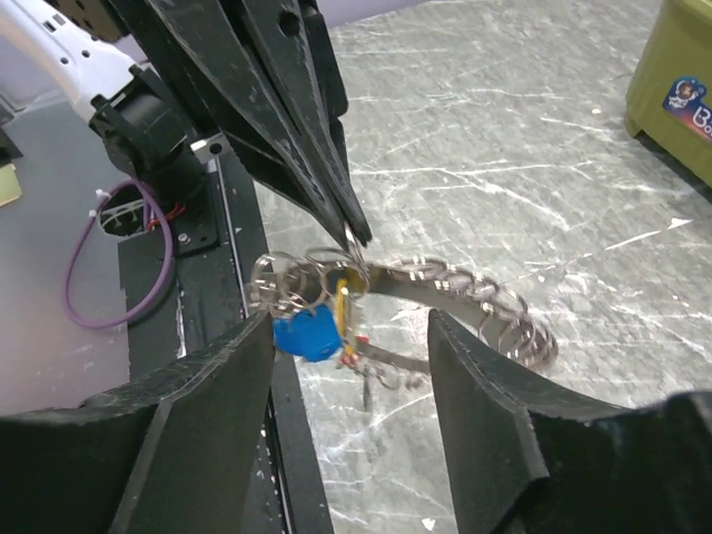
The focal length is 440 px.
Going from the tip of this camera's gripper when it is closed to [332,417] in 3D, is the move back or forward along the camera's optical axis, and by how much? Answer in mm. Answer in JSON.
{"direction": "forward", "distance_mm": 236}

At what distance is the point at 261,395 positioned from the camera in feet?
0.425

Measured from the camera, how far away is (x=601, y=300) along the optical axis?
415 mm

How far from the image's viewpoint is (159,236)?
1.634ft

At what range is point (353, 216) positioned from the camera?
0.162 meters

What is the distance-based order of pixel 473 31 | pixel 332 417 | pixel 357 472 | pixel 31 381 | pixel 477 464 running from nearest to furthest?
pixel 477 464
pixel 357 472
pixel 332 417
pixel 31 381
pixel 473 31

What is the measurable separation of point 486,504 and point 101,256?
53.1 cm

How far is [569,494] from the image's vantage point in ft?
0.171

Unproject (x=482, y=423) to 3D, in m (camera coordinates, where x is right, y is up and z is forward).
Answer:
(0.021, -0.029, 0.079)

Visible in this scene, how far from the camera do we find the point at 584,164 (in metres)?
0.500

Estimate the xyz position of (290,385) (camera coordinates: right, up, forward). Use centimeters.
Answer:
(-6.8, -11.2, 40.6)

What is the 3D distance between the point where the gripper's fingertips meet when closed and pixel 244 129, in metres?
0.093

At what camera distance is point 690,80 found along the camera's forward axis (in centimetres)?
40.6

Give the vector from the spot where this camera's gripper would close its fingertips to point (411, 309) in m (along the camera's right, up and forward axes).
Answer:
(0.051, -0.026, 0.280)

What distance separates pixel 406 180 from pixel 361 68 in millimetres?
226

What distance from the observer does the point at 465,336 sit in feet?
0.373

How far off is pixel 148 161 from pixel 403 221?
0.268 metres

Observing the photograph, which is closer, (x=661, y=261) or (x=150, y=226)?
(x=661, y=261)

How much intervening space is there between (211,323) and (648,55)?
0.530m

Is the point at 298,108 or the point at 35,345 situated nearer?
the point at 298,108

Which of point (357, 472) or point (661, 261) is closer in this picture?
point (357, 472)

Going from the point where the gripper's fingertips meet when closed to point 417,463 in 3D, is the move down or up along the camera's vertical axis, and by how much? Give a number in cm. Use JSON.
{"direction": "down", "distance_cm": 14.5}

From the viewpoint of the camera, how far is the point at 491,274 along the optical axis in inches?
17.34

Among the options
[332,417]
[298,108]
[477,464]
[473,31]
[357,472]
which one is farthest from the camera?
[473,31]

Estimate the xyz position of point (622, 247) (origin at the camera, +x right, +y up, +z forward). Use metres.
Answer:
(0.263, 0.018, 0.441)

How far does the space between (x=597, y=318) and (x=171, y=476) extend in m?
0.418

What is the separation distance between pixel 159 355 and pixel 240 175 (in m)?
0.240
